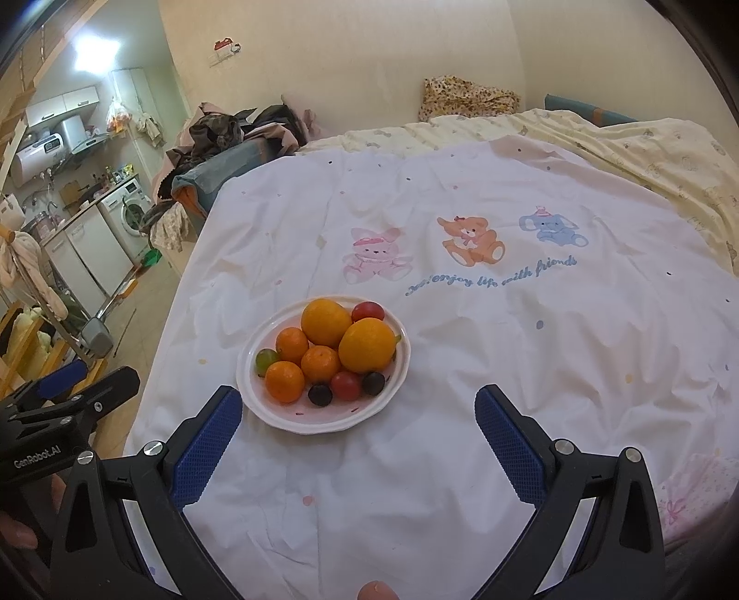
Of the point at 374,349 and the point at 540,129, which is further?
the point at 540,129

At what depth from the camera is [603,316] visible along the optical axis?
24.0cm

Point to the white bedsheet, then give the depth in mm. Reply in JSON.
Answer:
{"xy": [462, 369], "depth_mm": 266}

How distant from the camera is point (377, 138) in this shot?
91.5 centimetres

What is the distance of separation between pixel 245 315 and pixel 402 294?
225 millimetres

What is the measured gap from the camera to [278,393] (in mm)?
276

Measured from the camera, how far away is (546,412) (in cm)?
21.4

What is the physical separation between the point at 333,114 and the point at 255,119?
426 mm

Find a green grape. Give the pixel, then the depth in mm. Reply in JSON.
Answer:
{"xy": [265, 359], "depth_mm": 308}

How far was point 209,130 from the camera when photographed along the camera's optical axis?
0.712 metres

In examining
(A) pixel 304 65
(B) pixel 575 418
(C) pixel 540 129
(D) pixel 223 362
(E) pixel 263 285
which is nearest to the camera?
(B) pixel 575 418

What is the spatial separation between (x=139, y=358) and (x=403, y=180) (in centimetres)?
151.7

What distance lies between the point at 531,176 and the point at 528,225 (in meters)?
0.265

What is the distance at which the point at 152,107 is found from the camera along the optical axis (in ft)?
6.287

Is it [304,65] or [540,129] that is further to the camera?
[304,65]

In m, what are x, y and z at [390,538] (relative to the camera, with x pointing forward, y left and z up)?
(0.159, -0.023, -0.172)

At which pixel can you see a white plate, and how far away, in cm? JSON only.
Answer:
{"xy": [295, 417], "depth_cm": 26.7}

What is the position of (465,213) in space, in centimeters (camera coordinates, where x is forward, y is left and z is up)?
(48.0, -19.7, 17.3)

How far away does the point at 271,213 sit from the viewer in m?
0.608

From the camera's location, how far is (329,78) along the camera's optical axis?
117.2 centimetres
